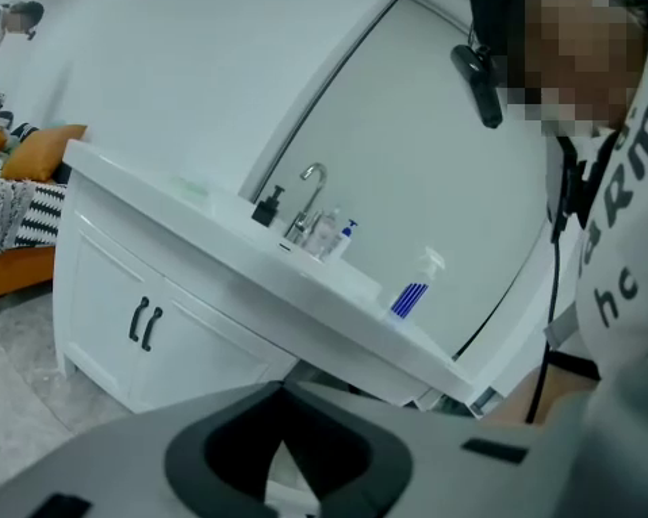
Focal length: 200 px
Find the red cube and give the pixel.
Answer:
I'd need a view that shows the red cube, and this one doesn't.
Point (x=156, y=187) — depth? Report lengths in centimeters.
Answer:
Maybe 23.5 centimeters.
depth check: point (x=318, y=127) beyond the sink counter at (x=260, y=263)? True or false?
Answer:
true
Point to the spray bottle.
Answer:
(x=417, y=287)
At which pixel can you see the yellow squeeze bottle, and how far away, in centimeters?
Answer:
This image doesn't seem to have a yellow squeeze bottle in it.
